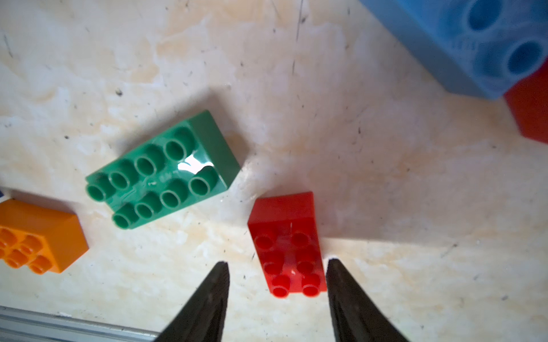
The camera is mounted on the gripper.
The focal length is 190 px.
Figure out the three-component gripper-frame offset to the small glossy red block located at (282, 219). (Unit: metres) Right by 0.003 m, then up by 0.030 m, then forward by 0.005 m.
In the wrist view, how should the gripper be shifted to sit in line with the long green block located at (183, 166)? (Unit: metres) Left by 0.039 m, then up by 0.052 m.
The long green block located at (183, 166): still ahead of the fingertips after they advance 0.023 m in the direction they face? No.
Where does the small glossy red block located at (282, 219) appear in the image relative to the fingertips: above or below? Above.
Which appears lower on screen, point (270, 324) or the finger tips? Point (270, 324).
